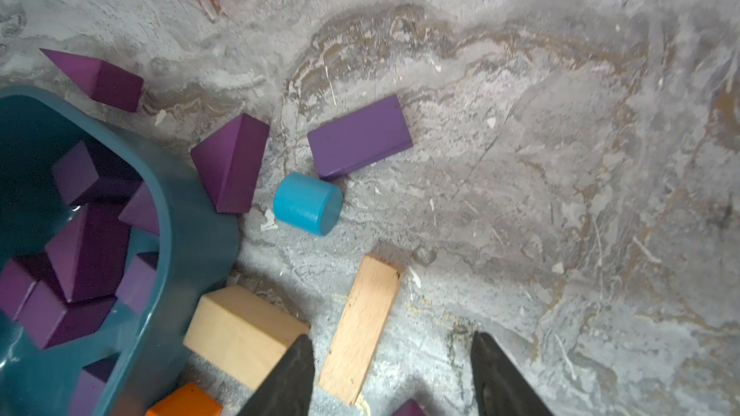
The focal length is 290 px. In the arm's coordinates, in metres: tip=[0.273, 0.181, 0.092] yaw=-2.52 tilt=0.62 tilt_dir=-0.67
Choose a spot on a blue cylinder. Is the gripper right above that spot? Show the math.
Blue cylinder: at (307, 198)
Going straight down, the gripper lands at: (424, 294)
Error right in the picture ≈ -0.062 m
Error up in the picture ≈ 0.051 m
Picture right, in the arm's axes = (cos(yaw), sin(yaw)) = (cos(-2.52), sin(-2.52)) = (-0.813, -0.582)
Picture up, in the arm's axes = (-sin(yaw), cos(yaw)) = (0.582, -0.813)
Move = error right × picture right + error up × picture up = -0.062 × (-0.813, -0.582) + 0.051 × (0.582, -0.813) = (0.080, -0.005) m
New position = tip + move = (0.273, 0.181) + (0.080, -0.005) = (0.353, 0.176) m
Length of the move = √(0.080² + (-0.005)²) = 0.080 m
Lined up (within 0.02 m)? 0.080 ≥ 0.02, so no
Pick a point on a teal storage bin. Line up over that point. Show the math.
Teal storage bin: at (197, 242)
Going straight down, the gripper lands at: (424, 294)
Error right in the picture ≈ -0.118 m
Error up in the picture ≈ 0.028 m
Picture right, in the arm's axes = (cos(yaw), sin(yaw)) = (cos(-2.52), sin(-2.52)) = (-0.813, -0.582)
Picture up, in the arm's axes = (-sin(yaw), cos(yaw)) = (0.582, -0.813)
Move = error right × picture right + error up × picture up = -0.118 × (-0.813, -0.582) + 0.028 × (0.582, -0.813) = (0.112, 0.046) m
New position = tip + move = (0.273, 0.181) + (0.112, 0.046) = (0.385, 0.227) m
Length of the move = √(0.112² + 0.046²) = 0.121 m
Lined up to begin with (within 0.02 m)? 0.121 ≥ 0.02, so no
